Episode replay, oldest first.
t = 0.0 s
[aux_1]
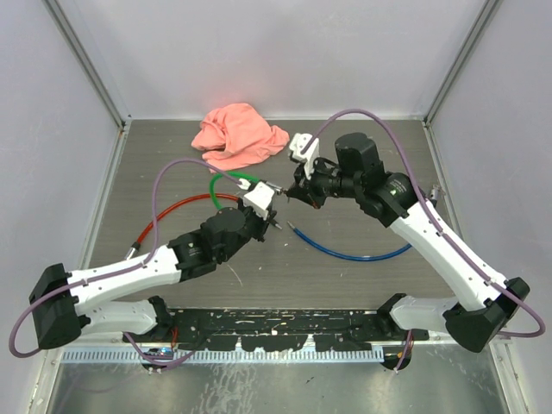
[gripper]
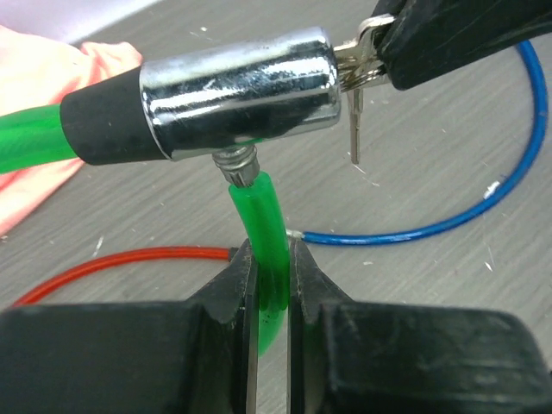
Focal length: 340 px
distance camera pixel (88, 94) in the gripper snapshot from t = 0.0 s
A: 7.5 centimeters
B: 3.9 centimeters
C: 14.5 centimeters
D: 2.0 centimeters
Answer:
A
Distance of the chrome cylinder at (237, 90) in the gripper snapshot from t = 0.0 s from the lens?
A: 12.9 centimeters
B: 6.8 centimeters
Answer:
B
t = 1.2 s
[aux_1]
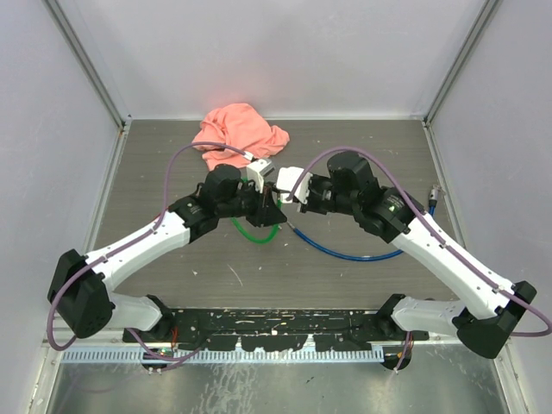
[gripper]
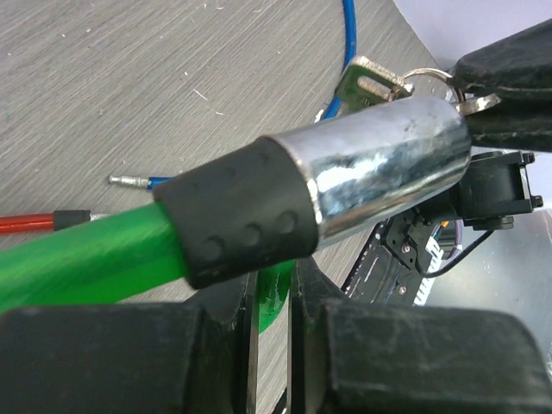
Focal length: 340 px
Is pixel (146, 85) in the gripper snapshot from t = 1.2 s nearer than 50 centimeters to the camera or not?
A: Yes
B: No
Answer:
A
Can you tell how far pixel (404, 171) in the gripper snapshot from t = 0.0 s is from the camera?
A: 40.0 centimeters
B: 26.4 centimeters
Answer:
A
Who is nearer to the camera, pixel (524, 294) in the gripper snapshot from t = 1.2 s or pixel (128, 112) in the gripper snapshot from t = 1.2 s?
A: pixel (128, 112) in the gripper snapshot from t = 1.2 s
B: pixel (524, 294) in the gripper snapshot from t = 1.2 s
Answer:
A
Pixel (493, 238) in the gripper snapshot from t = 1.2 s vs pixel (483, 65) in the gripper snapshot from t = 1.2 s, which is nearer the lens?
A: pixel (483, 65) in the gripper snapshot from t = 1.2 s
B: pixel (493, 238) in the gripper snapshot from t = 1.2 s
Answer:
A
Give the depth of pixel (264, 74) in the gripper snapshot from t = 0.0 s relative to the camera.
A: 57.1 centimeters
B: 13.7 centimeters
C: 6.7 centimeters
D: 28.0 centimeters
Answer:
C
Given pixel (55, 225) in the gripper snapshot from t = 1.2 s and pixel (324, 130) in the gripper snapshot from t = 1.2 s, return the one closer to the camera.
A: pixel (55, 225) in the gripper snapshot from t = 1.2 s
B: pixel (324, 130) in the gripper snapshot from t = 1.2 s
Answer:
B
